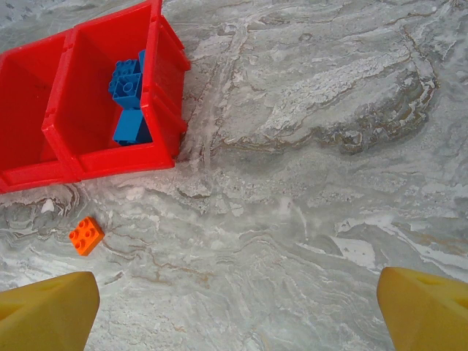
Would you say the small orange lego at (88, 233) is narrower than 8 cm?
yes
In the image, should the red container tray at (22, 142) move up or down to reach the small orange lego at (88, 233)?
down
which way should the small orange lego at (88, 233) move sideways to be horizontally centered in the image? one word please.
right
